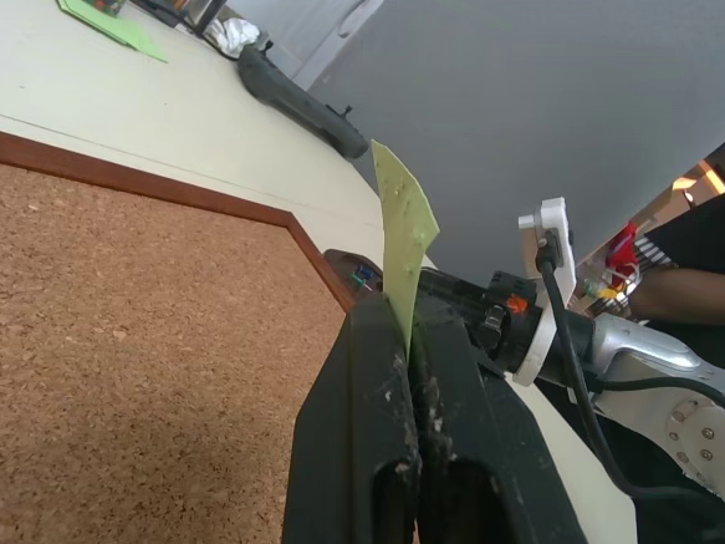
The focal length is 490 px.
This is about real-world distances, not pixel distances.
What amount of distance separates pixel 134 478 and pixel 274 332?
0.355ft

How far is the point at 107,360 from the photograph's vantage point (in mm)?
160

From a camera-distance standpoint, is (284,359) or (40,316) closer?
(40,316)

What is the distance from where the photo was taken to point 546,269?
0.939 feet

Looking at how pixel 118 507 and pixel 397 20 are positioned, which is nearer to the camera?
pixel 118 507

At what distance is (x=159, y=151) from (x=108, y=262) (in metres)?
0.154

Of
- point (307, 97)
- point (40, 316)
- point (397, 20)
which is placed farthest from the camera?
point (397, 20)

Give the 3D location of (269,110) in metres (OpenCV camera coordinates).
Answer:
(-0.120, -0.208, 0.629)

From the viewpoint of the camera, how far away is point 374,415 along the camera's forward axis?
61 mm

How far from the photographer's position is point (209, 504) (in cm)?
15.1

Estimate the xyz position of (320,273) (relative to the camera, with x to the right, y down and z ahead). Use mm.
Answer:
(-28, 1, 327)

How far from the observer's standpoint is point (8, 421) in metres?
0.125

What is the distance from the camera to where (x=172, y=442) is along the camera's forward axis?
0.157m

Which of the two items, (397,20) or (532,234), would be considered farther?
(397,20)

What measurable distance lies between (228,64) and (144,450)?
60.5cm

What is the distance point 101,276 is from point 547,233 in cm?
23.3

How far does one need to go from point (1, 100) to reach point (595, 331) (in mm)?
349

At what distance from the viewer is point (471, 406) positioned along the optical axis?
6.3 cm

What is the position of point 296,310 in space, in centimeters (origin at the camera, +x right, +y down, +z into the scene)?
(-3.6, 2.1, 27.3)

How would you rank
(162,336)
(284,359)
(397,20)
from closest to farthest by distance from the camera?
1. (162,336)
2. (284,359)
3. (397,20)

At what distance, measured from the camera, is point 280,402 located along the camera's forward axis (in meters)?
0.209

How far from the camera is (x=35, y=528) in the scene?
11.3cm

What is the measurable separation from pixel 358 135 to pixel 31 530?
2.416 feet
